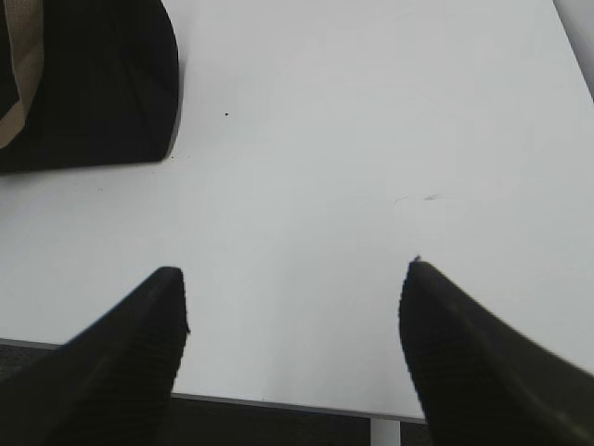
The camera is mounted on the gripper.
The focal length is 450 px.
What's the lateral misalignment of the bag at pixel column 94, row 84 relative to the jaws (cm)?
left 15.4 centimeters
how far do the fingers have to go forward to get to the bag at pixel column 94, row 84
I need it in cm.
27.6 centimeters
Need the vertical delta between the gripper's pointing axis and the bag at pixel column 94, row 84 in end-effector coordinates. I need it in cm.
up 1.1 centimeters
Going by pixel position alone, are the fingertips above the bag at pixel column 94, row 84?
no
